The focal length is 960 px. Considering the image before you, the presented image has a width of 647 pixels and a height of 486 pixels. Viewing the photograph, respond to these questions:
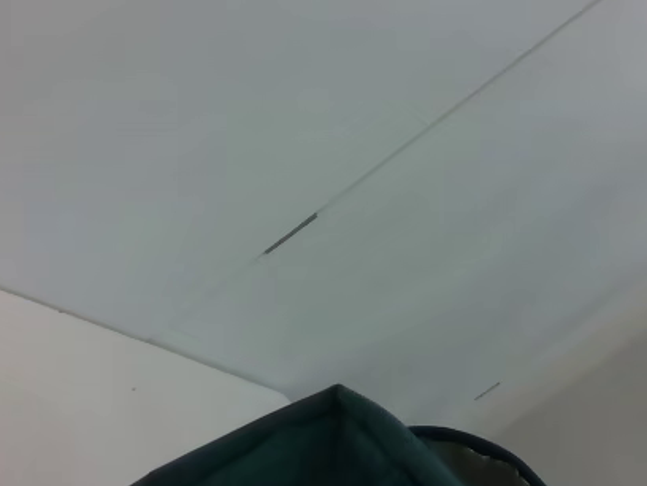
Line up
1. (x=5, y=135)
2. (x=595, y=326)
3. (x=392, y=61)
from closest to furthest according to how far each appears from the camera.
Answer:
(x=5, y=135) < (x=392, y=61) < (x=595, y=326)

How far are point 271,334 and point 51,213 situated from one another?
0.294 metres

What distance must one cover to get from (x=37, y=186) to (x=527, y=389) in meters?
1.036

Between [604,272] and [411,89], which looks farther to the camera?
[604,272]

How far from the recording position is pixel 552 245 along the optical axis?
2.981 ft

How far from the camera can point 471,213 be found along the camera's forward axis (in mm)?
751

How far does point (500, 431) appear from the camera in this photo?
150.6 cm

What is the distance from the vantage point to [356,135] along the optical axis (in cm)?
56.9

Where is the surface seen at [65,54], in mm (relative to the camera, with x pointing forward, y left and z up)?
(402, 106, 77)

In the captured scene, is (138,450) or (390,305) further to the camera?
(390,305)

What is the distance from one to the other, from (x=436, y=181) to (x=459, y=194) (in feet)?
0.138

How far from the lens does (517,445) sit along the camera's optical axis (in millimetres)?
1498

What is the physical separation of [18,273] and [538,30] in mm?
328

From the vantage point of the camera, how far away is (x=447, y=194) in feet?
2.292

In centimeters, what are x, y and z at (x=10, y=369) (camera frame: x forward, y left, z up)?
(47.4, 15.4, -6.2)

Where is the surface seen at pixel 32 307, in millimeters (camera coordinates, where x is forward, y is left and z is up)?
(537, 162, -36)

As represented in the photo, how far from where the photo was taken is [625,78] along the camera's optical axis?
69.4 cm

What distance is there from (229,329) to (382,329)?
0.207 m

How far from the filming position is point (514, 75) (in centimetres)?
60.8

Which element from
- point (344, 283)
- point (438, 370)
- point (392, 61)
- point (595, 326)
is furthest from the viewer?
point (595, 326)

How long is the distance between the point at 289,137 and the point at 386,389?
0.542 m

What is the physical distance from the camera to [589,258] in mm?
1001

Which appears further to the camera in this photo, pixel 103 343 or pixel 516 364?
pixel 516 364
